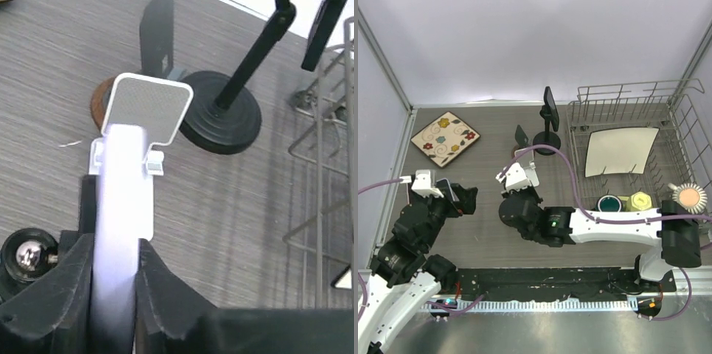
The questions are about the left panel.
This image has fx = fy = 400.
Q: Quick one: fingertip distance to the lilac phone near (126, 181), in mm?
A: 42 mm.
